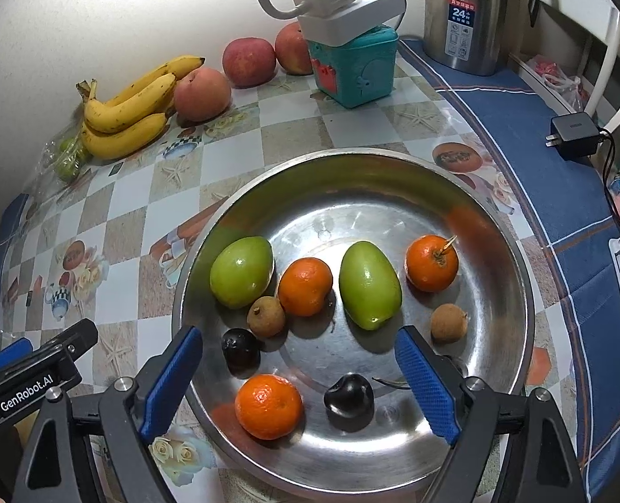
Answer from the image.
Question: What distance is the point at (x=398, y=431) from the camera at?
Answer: Around 138 mm

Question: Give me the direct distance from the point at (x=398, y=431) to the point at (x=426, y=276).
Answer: Around 101 mm

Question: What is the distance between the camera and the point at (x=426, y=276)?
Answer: Around 154 mm

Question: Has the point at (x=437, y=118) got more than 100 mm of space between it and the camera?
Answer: Yes

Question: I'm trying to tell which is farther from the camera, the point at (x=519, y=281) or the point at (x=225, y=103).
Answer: The point at (x=225, y=103)

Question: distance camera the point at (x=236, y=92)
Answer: Around 318 mm

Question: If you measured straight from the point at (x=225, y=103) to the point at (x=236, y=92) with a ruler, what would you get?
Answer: Around 53 mm

